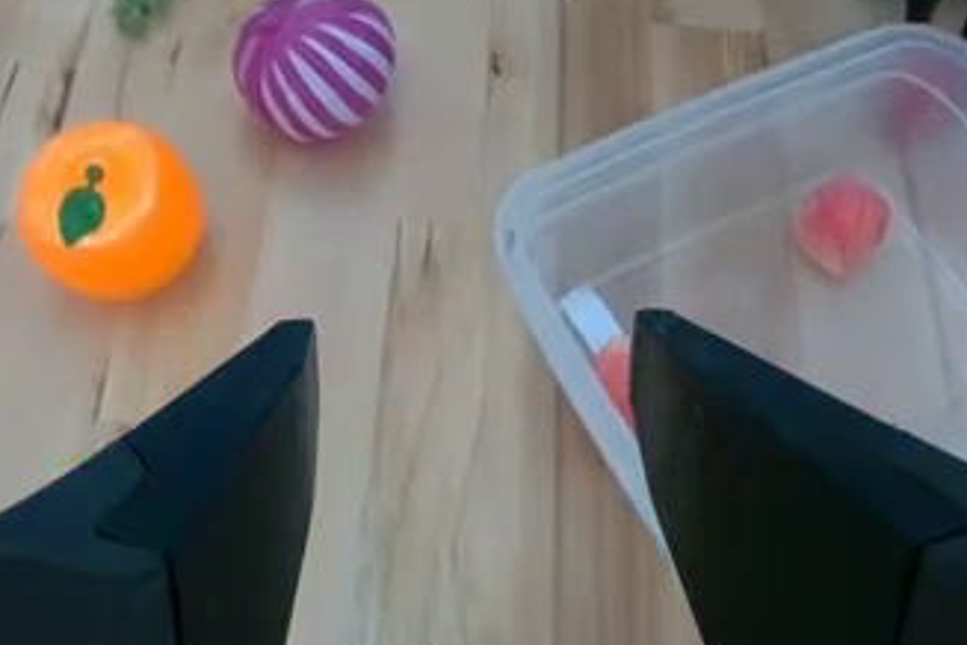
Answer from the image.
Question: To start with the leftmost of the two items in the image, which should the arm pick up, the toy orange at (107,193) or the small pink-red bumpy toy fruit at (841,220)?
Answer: the toy orange

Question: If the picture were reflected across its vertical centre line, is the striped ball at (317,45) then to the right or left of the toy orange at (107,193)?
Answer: left

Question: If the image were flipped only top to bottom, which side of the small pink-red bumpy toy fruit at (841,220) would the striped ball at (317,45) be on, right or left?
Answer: left

